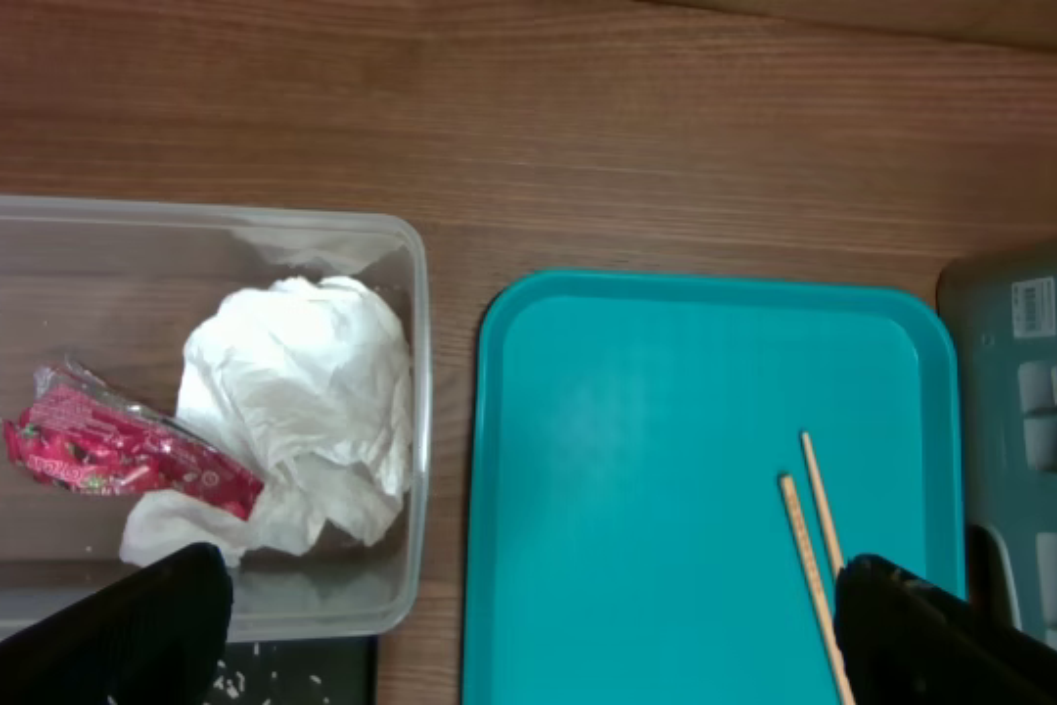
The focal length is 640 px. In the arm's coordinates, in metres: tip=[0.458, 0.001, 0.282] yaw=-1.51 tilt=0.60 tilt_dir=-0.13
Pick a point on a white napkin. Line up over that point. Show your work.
White napkin: at (296, 375)
Going straight down, the gripper lands at: (473, 477)
Error right in the image ≈ -0.098 m
Error up in the image ≈ 0.056 m
Image right, in the arm's axes = (cos(yaw), sin(yaw)) = (cos(-1.51), sin(-1.51)) = (0.061, -0.998)
Image up, in the arm's axes = (-sin(yaw), cos(yaw)) = (0.998, 0.061)
Move = error right × image right + error up × image up = -0.098 × (0.061, -0.998) + 0.056 × (0.998, 0.061) = (0.050, 0.101) m
Target = tip + move = (0.458, 0.001) + (0.050, 0.101) = (0.508, 0.102) m
Distance to move = √(0.050² + 0.101²) = 0.113 m
Lined up already (within 0.02 m)? 0.113 ≥ 0.02, so no
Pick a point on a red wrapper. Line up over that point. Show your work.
Red wrapper: at (96, 447)
Going straight down, the gripper lands at: (473, 477)
Error right in the image ≈ -0.194 m
Error up in the image ≈ 0.016 m
Image right, in the arm's axes = (cos(yaw), sin(yaw)) = (cos(-1.51), sin(-1.51)) = (0.061, -0.998)
Image up, in the arm's axes = (-sin(yaw), cos(yaw)) = (0.998, 0.061)
Move = error right × image right + error up × image up = -0.194 × (0.061, -0.998) + 0.016 × (0.998, 0.061) = (0.004, 0.195) m
Target = tip + move = (0.458, 0.001) + (0.004, 0.195) = (0.462, 0.196) m
Distance to move = √(0.004² + 0.195²) = 0.195 m
Lined up already (within 0.02 m)? 0.195 ≥ 0.02, so no
